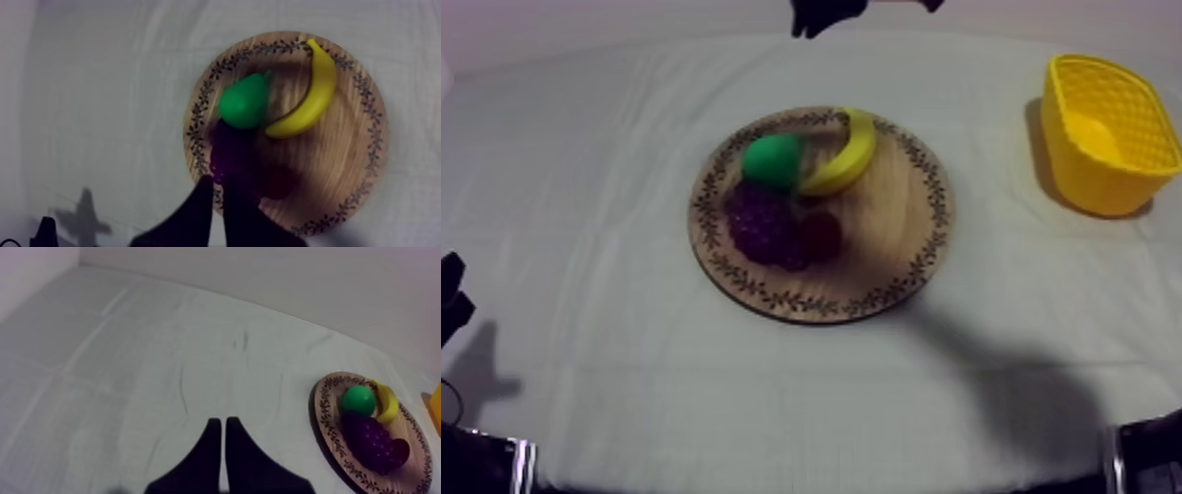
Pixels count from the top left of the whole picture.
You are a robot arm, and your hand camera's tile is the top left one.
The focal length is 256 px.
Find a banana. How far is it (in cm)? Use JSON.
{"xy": [309, 98], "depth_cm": 32.2}
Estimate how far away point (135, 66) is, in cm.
44.4
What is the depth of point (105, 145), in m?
0.468
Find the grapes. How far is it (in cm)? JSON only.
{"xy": [233, 157], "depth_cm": 33.8}
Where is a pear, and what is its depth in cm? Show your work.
Location: (244, 102)
Edges: (240, 128), (246, 76)
Apparent size = √((246 - 240)² + (128 - 76)²) = 52 px
Real size ≈ 7.2 cm
Depth = focal length · real size / apparent size = 256 · 7.2 / 52 = 35.4 cm
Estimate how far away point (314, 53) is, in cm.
32.6
